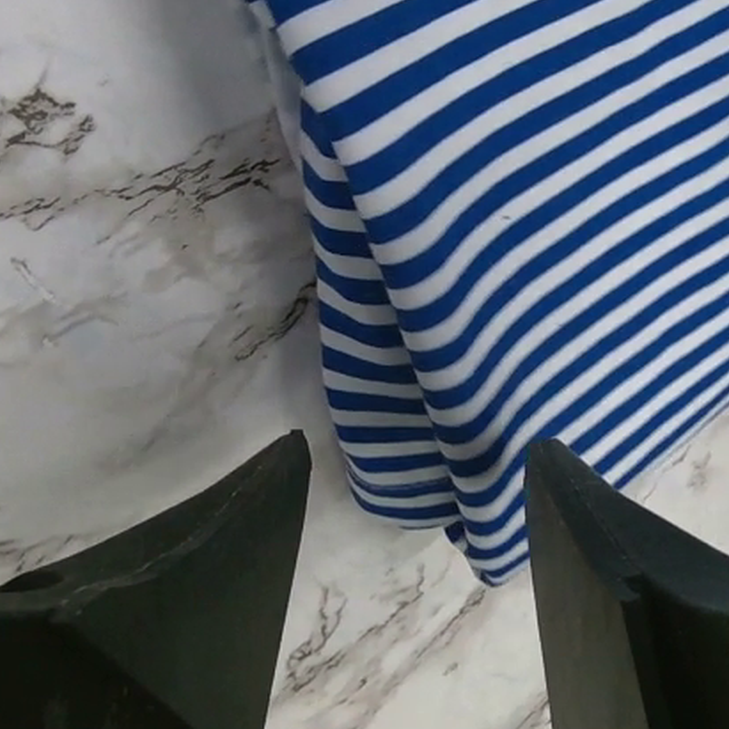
Q1. Is the target, the striped garment at (593, 199), left or right of where the fingers are?
A1. right

Q2. How far is it, along the gripper's heading, from the fingertips to the striped garment at (593, 199) (cm)?
A2. 4.7

